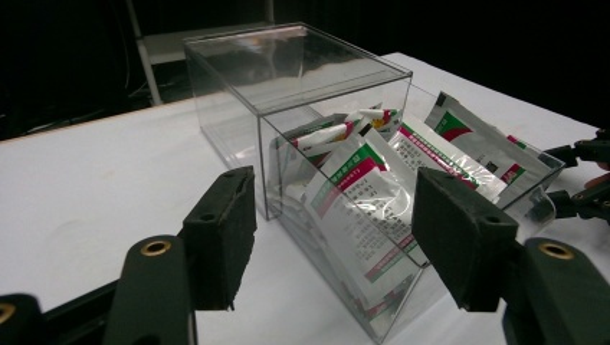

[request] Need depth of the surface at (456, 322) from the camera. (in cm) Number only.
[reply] 27.4
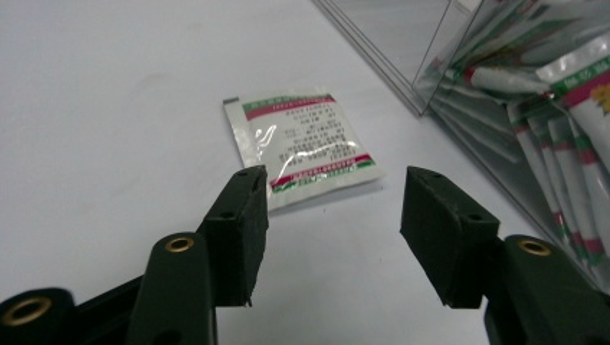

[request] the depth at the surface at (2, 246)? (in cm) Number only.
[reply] 17.9
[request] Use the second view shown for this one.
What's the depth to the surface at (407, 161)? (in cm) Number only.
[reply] 25.4
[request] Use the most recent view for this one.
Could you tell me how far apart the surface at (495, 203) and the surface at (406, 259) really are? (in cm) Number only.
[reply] 9.7
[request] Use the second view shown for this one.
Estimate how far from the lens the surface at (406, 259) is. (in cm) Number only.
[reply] 19.9
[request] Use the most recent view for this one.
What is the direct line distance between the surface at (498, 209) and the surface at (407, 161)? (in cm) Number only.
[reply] 7.6
